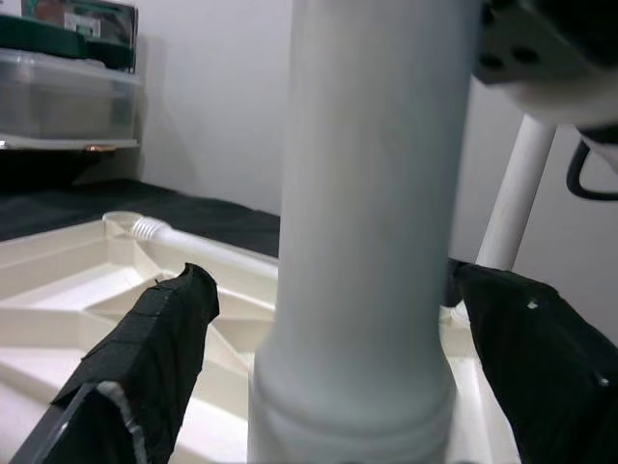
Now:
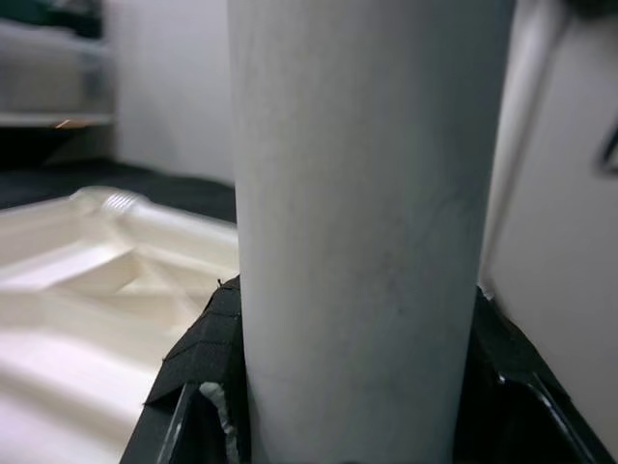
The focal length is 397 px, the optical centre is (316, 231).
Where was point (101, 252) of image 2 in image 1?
[131, 274]
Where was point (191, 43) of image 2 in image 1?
[215, 74]
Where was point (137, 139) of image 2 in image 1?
[160, 162]
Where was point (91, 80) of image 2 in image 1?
[119, 107]
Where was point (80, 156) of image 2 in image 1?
[105, 177]
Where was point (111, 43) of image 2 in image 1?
[139, 74]
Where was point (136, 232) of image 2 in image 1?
[163, 255]
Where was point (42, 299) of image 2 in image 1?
[83, 319]
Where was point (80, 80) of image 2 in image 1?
[109, 107]
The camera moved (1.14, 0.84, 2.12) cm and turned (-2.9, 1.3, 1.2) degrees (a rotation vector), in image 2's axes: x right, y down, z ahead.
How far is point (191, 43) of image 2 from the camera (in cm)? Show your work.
In image 1: (215, 74)
Lens distortion: small
Without the rotation = (215, 74) rotated by (2.9, -1.3, -1.2) degrees = (199, 52)
Shift in y = 52 - 43 = 9 px, too small to triangulate
Depth ~ 80.5 cm
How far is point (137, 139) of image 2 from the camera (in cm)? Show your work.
In image 1: (160, 162)
Lens distortion: small
Without the rotation = (160, 162) rotated by (2.9, -1.3, -1.2) degrees = (146, 144)
Shift in x = 146 - 137 = 9 px, too small to triangulate
Depth ~ 87.0 cm
